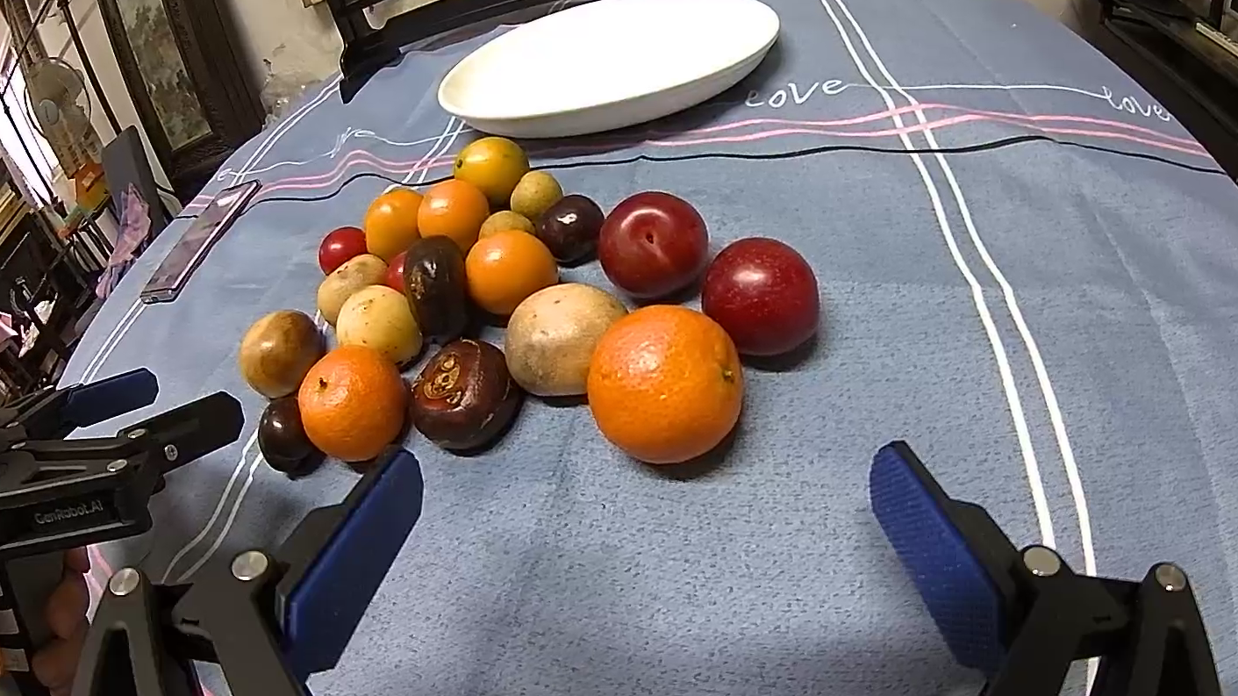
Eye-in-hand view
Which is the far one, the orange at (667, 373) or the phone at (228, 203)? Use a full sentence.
Of the orange at (667, 373) and the phone at (228, 203), the more remote from the camera is the phone.
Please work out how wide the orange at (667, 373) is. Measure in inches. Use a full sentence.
The estimated width of the orange at (667, 373) is 1.7 inches.
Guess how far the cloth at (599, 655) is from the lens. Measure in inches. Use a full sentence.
The camera is separated from the cloth at (599, 655) by 4.7 inches.
